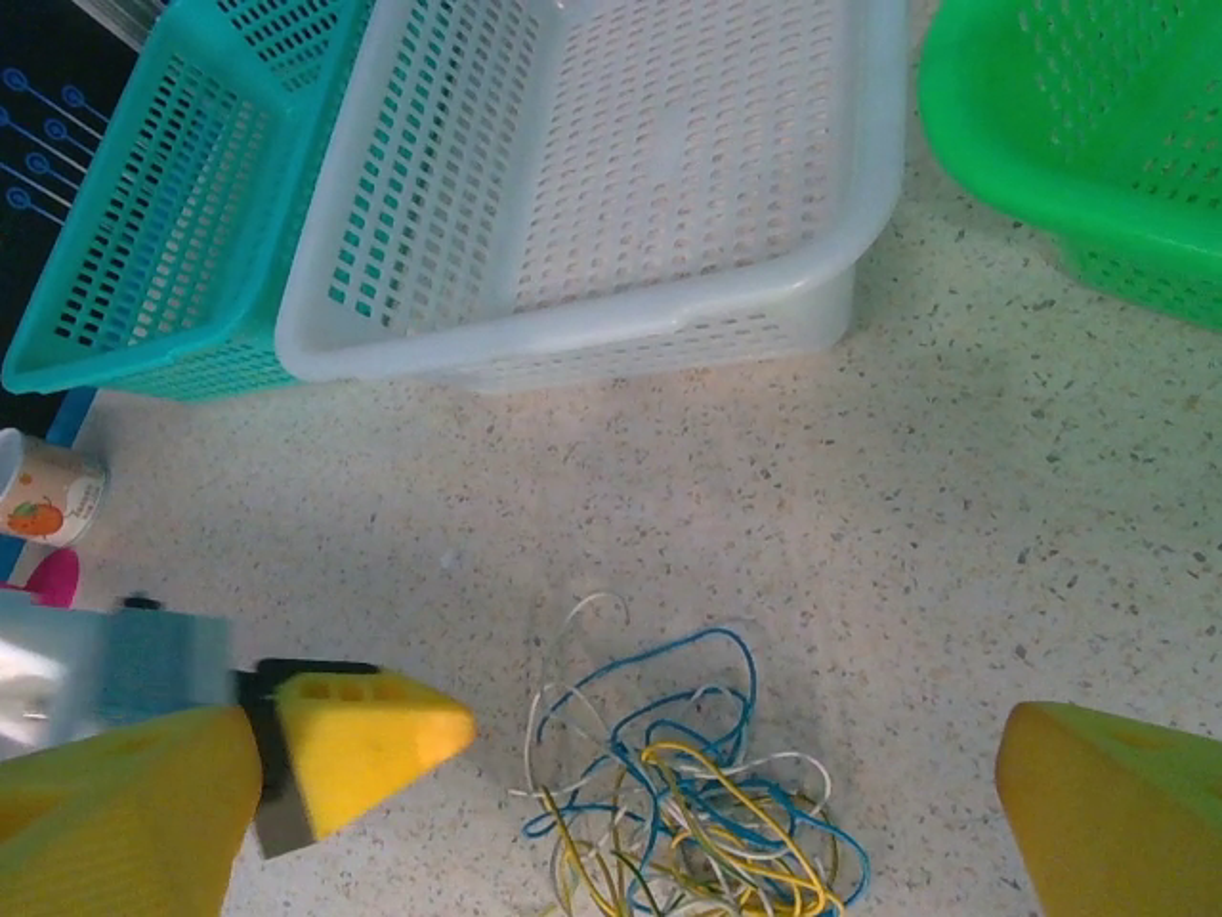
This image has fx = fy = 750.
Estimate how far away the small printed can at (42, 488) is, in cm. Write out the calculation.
Actual span ≈ 7.0 cm
Edge pixels: (26, 539), (56, 447)
Span in the image = √((56 - 26)² + (539 - 447)²) = 97 px
Distance = focal length × actual span / span in the image = 750 × 7.0 / 97 = 54.1 cm
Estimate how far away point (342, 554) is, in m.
0.411
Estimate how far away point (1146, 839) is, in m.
0.069
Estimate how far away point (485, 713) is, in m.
0.330
